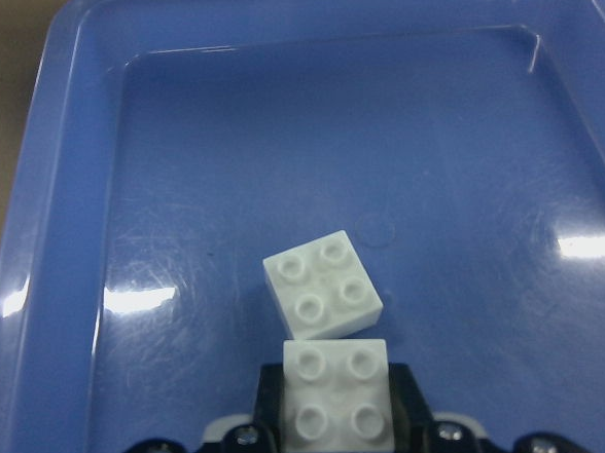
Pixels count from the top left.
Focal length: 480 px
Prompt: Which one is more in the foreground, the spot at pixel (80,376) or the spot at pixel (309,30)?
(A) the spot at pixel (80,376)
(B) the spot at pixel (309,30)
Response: (A)

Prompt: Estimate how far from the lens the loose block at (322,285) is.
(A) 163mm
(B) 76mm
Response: (A)

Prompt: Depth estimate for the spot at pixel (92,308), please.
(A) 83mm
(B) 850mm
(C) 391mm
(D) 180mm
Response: (D)

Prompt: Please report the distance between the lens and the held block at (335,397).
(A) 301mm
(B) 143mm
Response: (B)

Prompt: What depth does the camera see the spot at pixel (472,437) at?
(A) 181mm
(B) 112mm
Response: (B)

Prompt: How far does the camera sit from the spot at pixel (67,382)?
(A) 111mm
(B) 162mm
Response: (B)

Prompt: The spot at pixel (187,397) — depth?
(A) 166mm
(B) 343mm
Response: (A)

